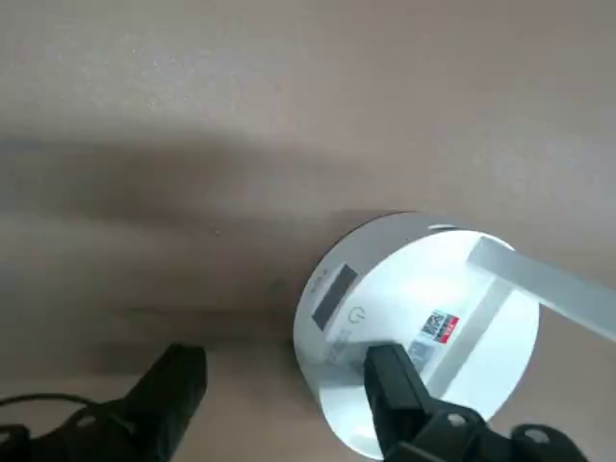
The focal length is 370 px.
Find the real distance, not the image one, between the power symbol at column 357, row 316 and the spot at pixel column 363, row 297. Use centimetres. Reply in plain English.
=> The direct distance between the power symbol at column 357, row 316 and the spot at pixel column 363, row 297 works out to 0.8 centimetres.
Depth of the spot at pixel column 475, row 432 from the viewer in centimetres? Reply in plain English.
=> The range from the camera to the spot at pixel column 475, row 432 is 8.9 centimetres.
From the viewpoint of this shot, is the power symbol at column 357, row 316 under 9 centimetres away? (Y/N)
=> N
Depth-wise, the spot at pixel column 363, row 297 or the spot at pixel column 413, row 384: which comes first? Reply in plain English.
=> In the comparison between the spot at pixel column 363, row 297 and the spot at pixel column 413, row 384, the closer to the camera is the spot at pixel column 413, row 384.
is the spot at pixel column 323, row 255 further away than 29 centimetres from cam
(Y/N)
=> N
what depth is the spot at pixel column 382, row 243 at
Use centimetres. Reply in plain English.
=> From the look of it, the spot at pixel column 382, row 243 is 15.9 centimetres from the camera.
